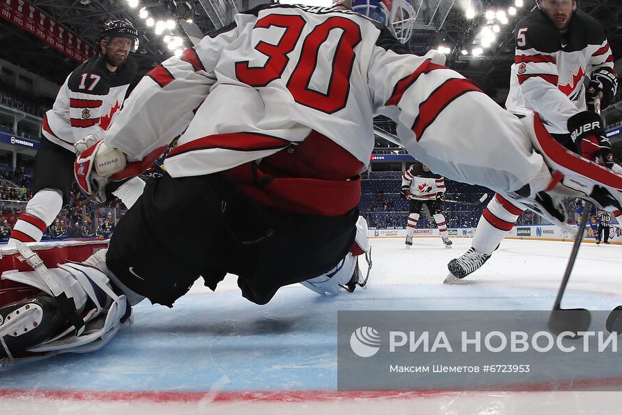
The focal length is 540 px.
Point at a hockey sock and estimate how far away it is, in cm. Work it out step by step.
Pixel: (494, 224)
Endpoints: (479, 252), (509, 201)
Size in pixels = sqrt((509 - 479)^2 + (252 - 201)^2) = 59 px
Actual size: about 36.0 cm
Distance from the camera = focal length * actual size / size in pixels = 540 * 36.0 / 59 = 329.5 cm
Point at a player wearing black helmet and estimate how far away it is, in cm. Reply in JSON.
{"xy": [565, 112], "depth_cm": 289.9}
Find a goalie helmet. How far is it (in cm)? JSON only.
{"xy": [379, 1], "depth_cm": 196.2}
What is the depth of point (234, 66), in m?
1.664
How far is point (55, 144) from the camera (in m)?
3.556
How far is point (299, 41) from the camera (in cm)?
161.1
